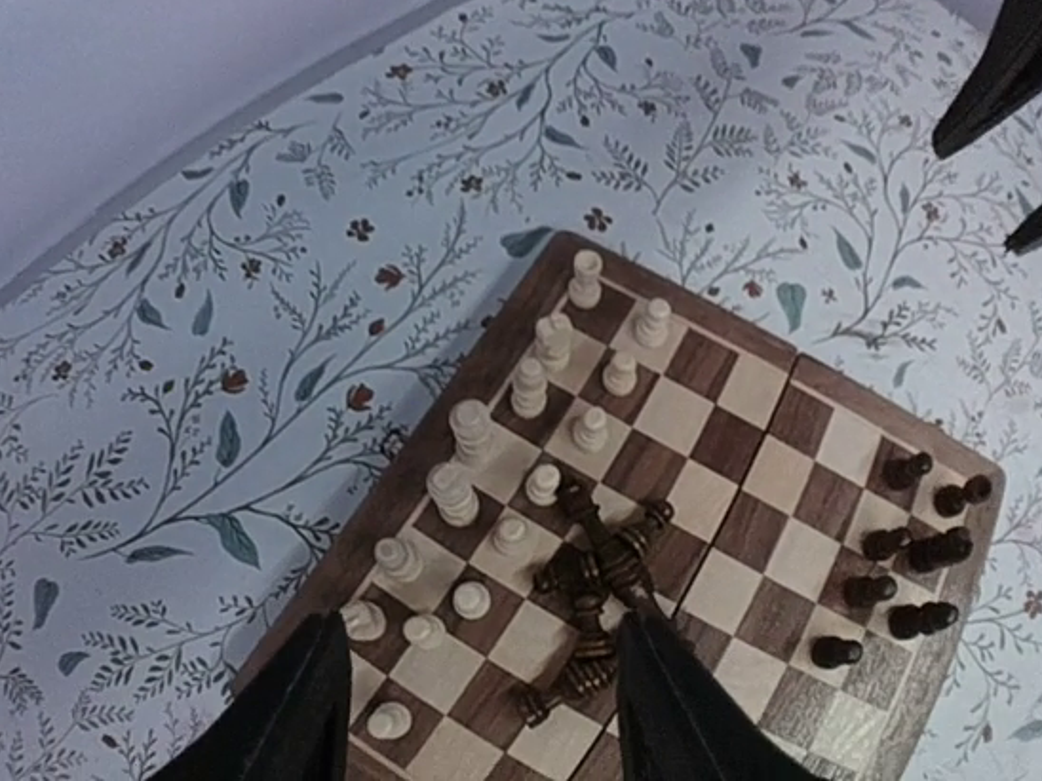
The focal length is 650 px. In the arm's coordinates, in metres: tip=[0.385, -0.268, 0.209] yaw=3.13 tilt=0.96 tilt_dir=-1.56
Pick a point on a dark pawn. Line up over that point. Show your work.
Dark pawn: at (953, 496)
Spot straight below the gripper: (502, 649)
Error right in the image ≈ 0.220 m
Error up in the image ≈ 0.046 m
Image right, in the arm's axes = (cos(yaw), sin(yaw)) = (cos(3.13), sin(3.13)) = (-1.000, 0.012)
Image up, in the arm's axes = (-sin(yaw), cos(yaw)) = (-0.012, -1.000)
Move = error right · image right + error up · image up = 0.220 · (-1.000, 0.012) + 0.046 · (-0.012, -1.000) = (-0.221, -0.043) m
New position = tip + move = (0.385, -0.268) + (-0.221, -0.043) = (0.164, -0.311) m
Distance to move = √((-0.221)² + (-0.043)²) = 0.225 m
Lined up to begin with (within 0.02 m)? 0.225 ≥ 0.02, so no
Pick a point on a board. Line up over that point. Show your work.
Board: at (763, 447)
Spot straight below the gripper: (502, 649)
Error right in the image ≈ 0.124 m
Error up in the image ≈ 0.083 m
Image right, in the arm's axes = (cos(yaw), sin(yaw)) = (cos(3.13), sin(3.13)) = (-1.000, 0.012)
Image up, in the arm's axes = (-sin(yaw), cos(yaw)) = (-0.012, -1.000)
Move = error right · image right + error up · image up = 0.124 · (-1.000, 0.012) + 0.083 · (-0.012, -1.000) = (-0.125, -0.082) m
New position = tip + move = (0.385, -0.268) + (-0.125, -0.082) = (0.260, -0.350) m
Distance to move = √((-0.125)² + (-0.082)²) = 0.149 m
Lined up to begin with (within 0.02 m)? 0.149 ≥ 0.02, so no
